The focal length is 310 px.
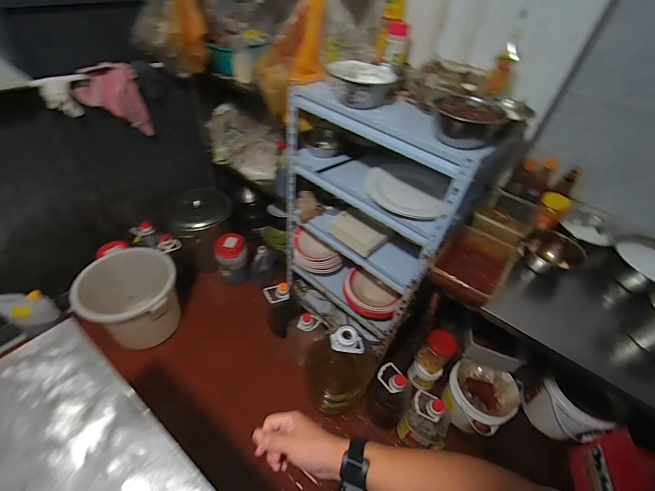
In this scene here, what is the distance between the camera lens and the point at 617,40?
2.847 feet

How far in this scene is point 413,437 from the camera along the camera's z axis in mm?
1200

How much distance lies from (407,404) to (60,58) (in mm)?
1920

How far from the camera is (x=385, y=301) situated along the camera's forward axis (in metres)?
1.27

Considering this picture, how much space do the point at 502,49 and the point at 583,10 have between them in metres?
0.18

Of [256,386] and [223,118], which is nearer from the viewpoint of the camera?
[256,386]

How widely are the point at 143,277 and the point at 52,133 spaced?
0.70m

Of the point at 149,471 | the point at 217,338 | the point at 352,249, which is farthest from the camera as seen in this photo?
the point at 217,338

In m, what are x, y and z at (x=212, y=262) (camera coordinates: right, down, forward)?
(-0.642, 0.092, 1.745)

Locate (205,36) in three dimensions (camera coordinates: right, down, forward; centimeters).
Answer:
(-49.4, -84.5, 126.9)

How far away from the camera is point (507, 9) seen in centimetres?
79.3

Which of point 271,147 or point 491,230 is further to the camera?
point 271,147

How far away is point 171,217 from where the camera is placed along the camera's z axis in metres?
1.71

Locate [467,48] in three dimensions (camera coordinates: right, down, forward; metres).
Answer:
(0.409, -0.577, 0.918)

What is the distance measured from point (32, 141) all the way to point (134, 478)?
134.6 centimetres

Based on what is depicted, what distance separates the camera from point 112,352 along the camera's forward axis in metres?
1.45

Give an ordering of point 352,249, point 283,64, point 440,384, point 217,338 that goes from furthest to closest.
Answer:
point 217,338, point 440,384, point 352,249, point 283,64

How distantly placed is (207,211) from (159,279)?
1.531 ft

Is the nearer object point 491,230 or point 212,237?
point 491,230

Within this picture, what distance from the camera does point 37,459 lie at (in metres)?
0.55

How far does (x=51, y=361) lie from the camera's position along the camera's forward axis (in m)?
0.66

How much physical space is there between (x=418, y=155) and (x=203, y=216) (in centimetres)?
139.0

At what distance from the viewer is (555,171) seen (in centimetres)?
102.4
